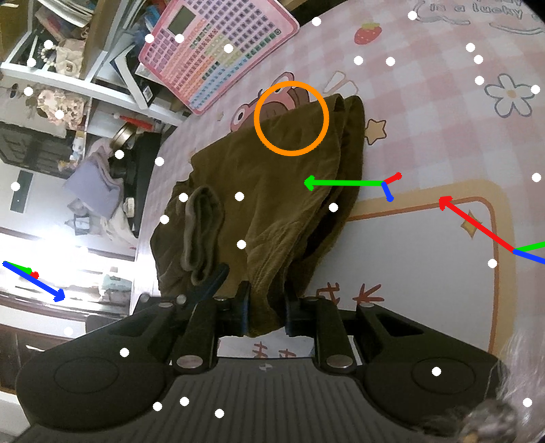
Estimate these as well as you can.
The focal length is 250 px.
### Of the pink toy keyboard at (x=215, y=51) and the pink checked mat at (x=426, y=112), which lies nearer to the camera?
Going with the pink checked mat.

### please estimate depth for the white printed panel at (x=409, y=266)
The camera is 5.9 inches from the white printed panel at (x=409, y=266).

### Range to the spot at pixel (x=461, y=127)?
That's 5.1 inches.

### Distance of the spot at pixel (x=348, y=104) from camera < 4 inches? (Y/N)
N

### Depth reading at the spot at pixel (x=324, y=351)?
Estimated at 2.4 inches.

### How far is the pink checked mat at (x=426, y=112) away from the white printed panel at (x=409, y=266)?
It's about 4.6 inches.

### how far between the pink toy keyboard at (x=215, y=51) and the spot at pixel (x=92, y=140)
That's roughly 31.9 inches.

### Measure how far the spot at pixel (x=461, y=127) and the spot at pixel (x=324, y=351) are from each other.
My estimate is 6.9 inches.

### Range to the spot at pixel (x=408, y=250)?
I'd estimate 6.0 inches.

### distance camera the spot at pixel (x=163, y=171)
Depth: 26.2 inches.

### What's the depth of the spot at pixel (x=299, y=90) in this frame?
I'd estimate 10.9 inches.

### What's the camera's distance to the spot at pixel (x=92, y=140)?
The camera is 34.1 inches from the spot at pixel (x=92, y=140).

